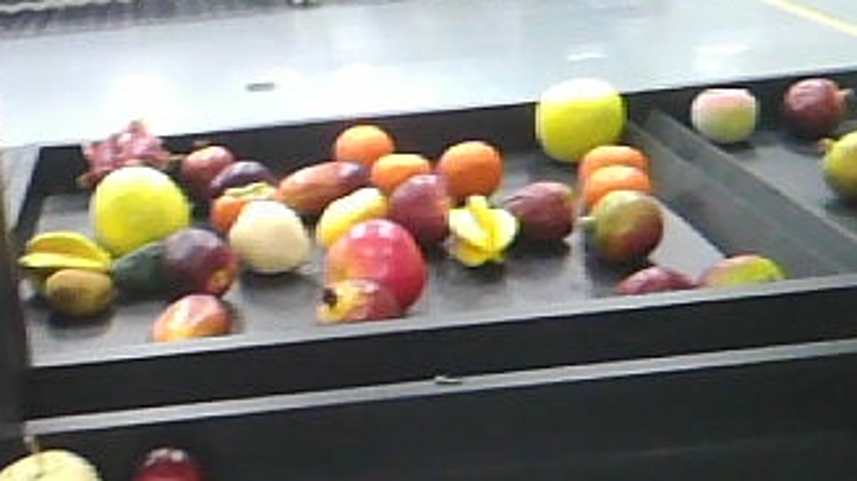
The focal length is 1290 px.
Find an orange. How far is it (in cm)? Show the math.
Location: (474, 168)
Edge pixels: (437, 171), (502, 171)
Apparent size = 502 - 437 = 65 px
Real size ≈ 7.7 cm
Distance = focal length * real size / apparent size = 1290 * 7.7 / 65 = 152.8 cm
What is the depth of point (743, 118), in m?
1.666
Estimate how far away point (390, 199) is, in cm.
144.1
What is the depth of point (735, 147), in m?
1.686
